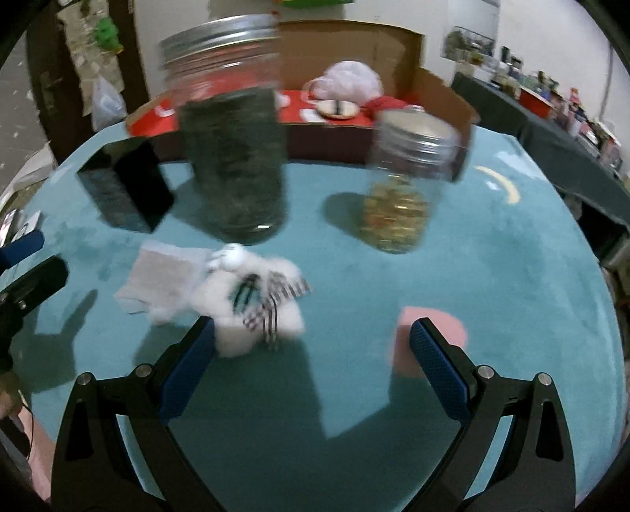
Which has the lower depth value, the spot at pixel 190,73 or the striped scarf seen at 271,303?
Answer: spot at pixel 190,73
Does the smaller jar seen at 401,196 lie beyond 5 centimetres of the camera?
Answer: Yep.
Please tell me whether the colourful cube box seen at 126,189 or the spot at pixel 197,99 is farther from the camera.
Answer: colourful cube box seen at 126,189
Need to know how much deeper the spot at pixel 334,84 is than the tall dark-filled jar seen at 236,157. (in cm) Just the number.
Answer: 17.6
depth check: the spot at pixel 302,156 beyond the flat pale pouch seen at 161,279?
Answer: Yep.
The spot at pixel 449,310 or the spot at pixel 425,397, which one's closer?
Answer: spot at pixel 425,397
